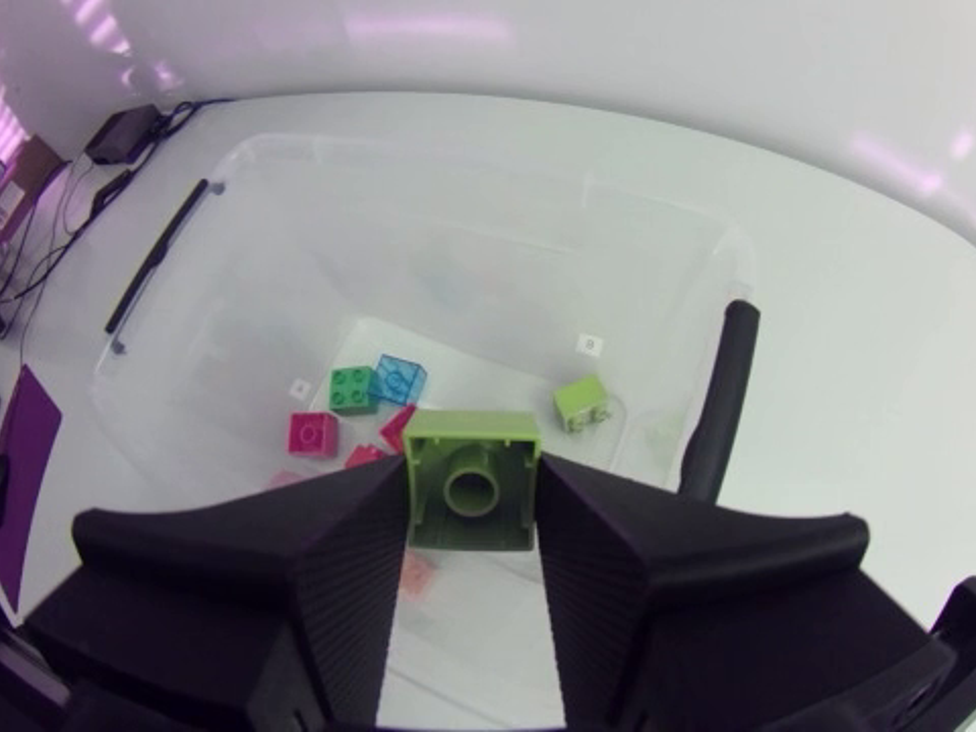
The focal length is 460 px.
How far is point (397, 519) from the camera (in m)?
0.09
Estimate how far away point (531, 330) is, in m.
0.28
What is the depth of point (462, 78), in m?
0.48
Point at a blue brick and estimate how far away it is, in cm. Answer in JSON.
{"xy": [395, 381], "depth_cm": 33.4}
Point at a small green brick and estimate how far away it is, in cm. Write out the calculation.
Location: (582, 399)
Edges: (559, 414), (607, 391)
Apparent span = √((607 - 559)² + (414 - 391)²) = 53 px
Actual span ≈ 3.3 cm
Depth = focal length × actual span / apparent span = 460 × 3.3 / 53 = 28.6 cm
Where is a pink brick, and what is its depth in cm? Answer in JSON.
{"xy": [312, 432], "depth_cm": 32.1}
